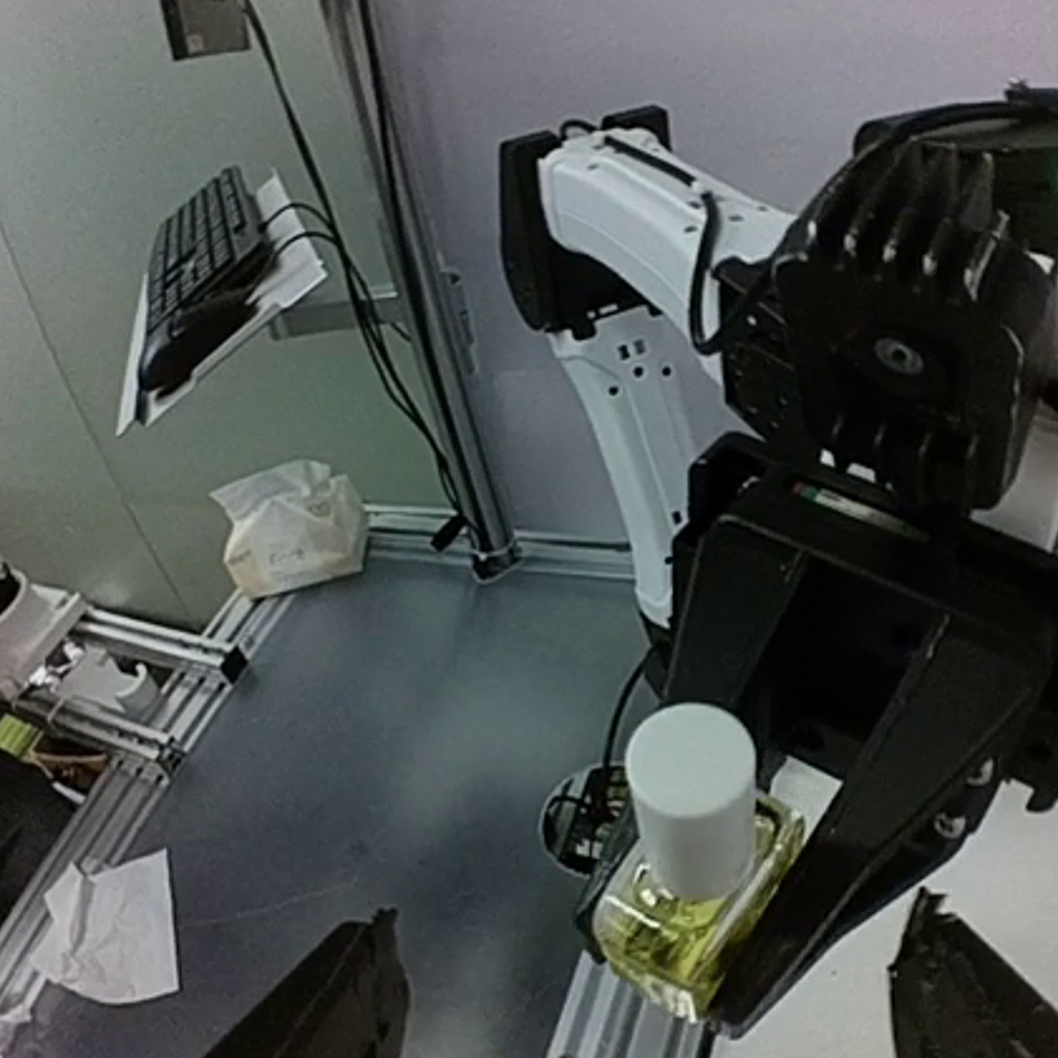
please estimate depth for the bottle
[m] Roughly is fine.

The depth at the bottle is 0.10 m.

